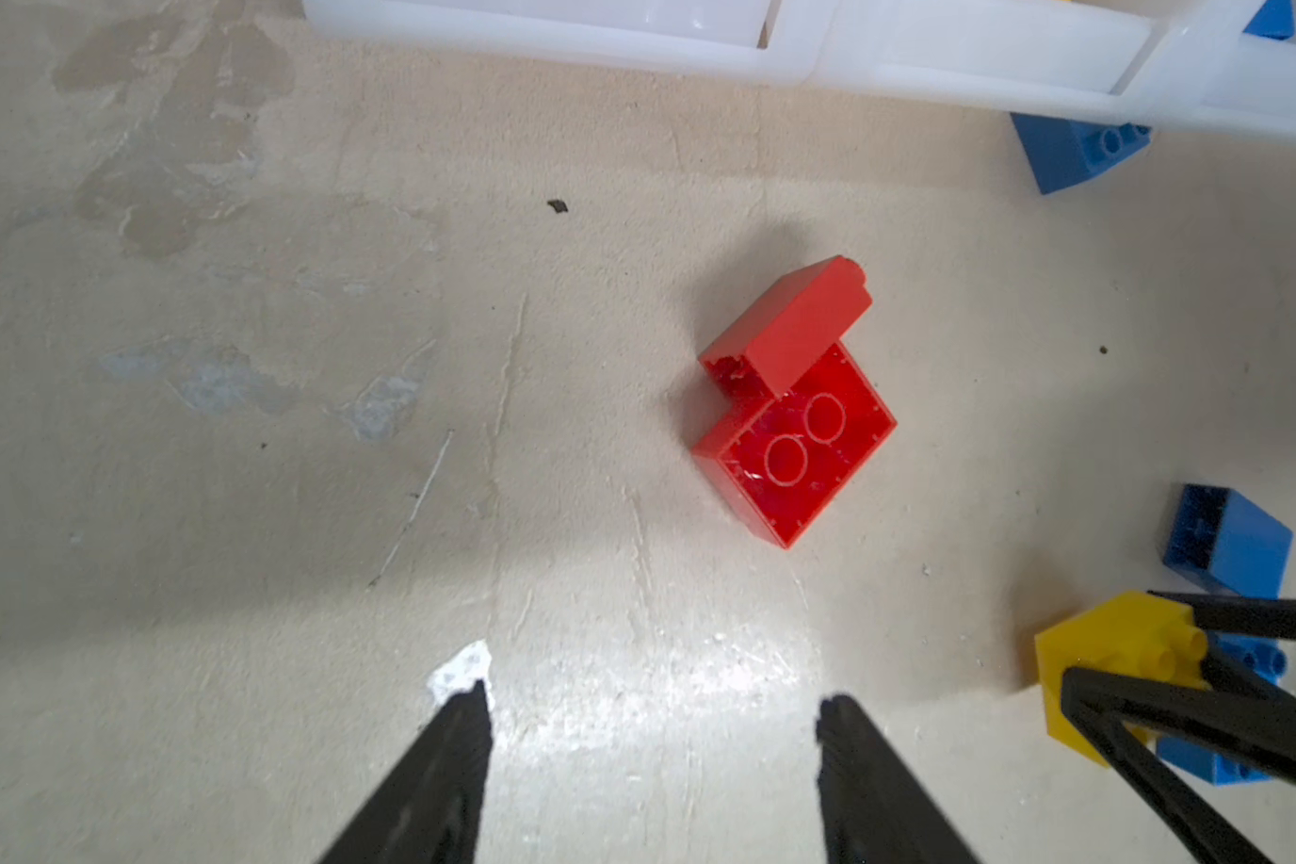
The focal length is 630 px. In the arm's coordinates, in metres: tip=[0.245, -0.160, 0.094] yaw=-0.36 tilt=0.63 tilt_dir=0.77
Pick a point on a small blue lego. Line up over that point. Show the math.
Small blue lego: pixel (1230, 546)
Where the gripper would land: (565, 604)
Offset right in the image ≈ 0.235 m
Offset up in the image ≈ 0.005 m
Image right, in the arm's axes = (cos(yaw), sin(yaw)) = (cos(-0.36), sin(-0.36)) = (0.936, -0.352)
Image up, in the arm's axes = (-sin(yaw), cos(yaw)) = (0.352, 0.936)
Move = offset right · image right + offset up · image up = 0.235 · (0.936, -0.352) + 0.005 · (0.352, 0.936) = (0.222, -0.078) m
New position = tip + move = (0.245, -0.160) + (0.222, -0.078) = (0.467, -0.238) m
Distance to move = √(0.222² + (-0.078)²) = 0.235 m
Lined up before the move (within 0.02 m)? 0.235 ≥ 0.02, so no
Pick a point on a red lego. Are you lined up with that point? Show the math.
Red lego: pixel (803, 428)
Where the gripper would land: (565, 604)
Offset right in the image ≈ 0.060 m
Offset up in the image ≈ 0.045 m
Image right, in the arm's axes = (cos(yaw), sin(yaw)) = (cos(-0.36), sin(-0.36)) = (0.936, -0.352)
Image up, in the arm's axes = (-sin(yaw), cos(yaw)) = (0.352, 0.936)
Move = offset right · image right + offset up · image up = 0.060 · (0.936, -0.352) + 0.045 · (0.352, 0.936) = (0.072, 0.021) m
New position = tip + move = (0.245, -0.160) + (0.072, 0.021) = (0.317, -0.139) m
Distance to move = √(0.072² + 0.021²) = 0.075 m
Lined up (within 0.02 m)? 0.075 ≥ 0.02, so no
